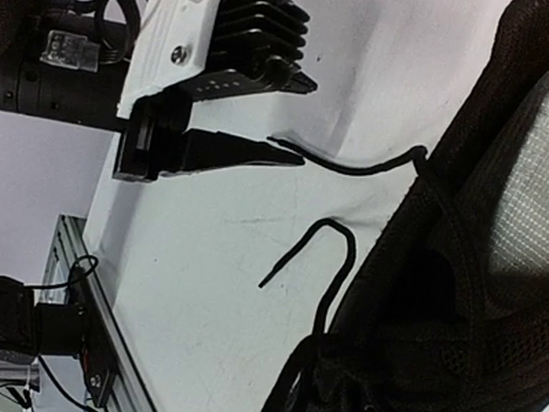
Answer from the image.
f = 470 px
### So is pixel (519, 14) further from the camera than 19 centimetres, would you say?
No

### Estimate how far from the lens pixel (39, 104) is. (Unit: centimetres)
20.6 centimetres from the camera.

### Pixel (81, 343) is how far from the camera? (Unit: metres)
It's roughly 0.507 metres from the lens.

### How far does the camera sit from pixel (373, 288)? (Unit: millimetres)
The camera is 126 millimetres from pixel (373, 288).

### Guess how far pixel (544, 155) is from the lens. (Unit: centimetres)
Depth: 14.0 centimetres.

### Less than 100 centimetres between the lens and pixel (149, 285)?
Yes

